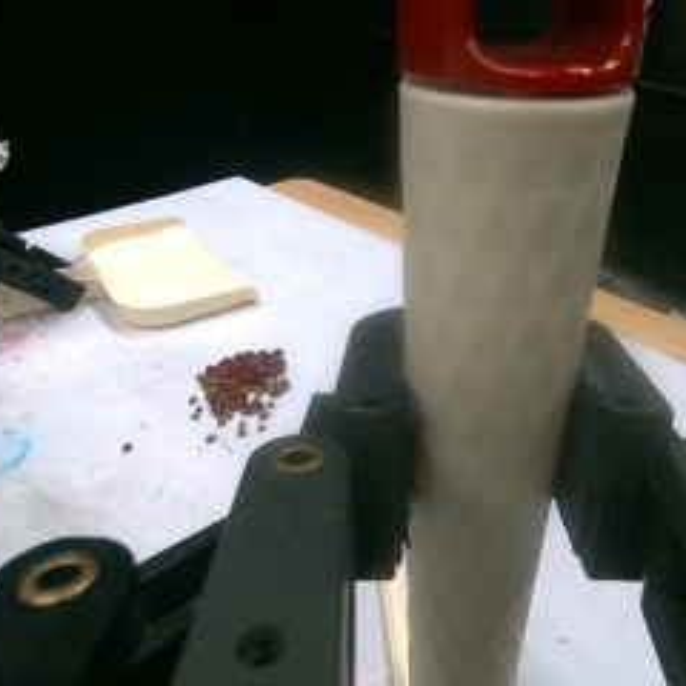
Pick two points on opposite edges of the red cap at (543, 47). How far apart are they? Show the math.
Actual size ≈ 2.5 cm
Endpoints: (401, 47), (641, 47)
Size in the image = 641 − 401 = 240 px
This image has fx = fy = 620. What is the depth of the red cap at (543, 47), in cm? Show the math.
Distance from the camera = focal length × actual size / size in the image = 620 × 2.5 / 240 = 6.5 cm
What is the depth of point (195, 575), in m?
0.068
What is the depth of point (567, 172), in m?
0.066
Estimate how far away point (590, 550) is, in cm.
8.1
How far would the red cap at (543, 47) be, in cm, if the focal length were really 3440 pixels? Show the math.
Distance from the camera = focal length × actual size / size in the image = 3440 × 2.5 / 240 = 35.8 cm
